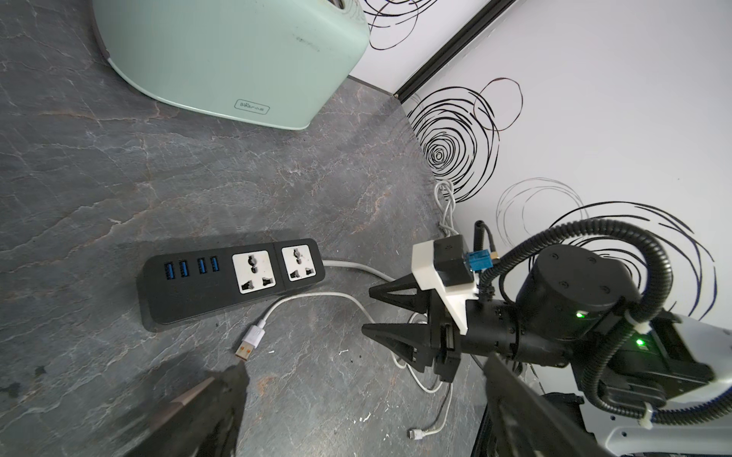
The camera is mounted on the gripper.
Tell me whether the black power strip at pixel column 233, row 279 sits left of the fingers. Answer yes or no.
yes

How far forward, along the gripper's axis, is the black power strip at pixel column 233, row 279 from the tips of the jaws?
11.7 cm

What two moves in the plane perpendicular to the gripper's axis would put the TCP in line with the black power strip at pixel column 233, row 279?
left: 11.2 cm, down: 4.7 cm

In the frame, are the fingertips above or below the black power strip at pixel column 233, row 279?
below

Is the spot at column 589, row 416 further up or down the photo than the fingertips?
down

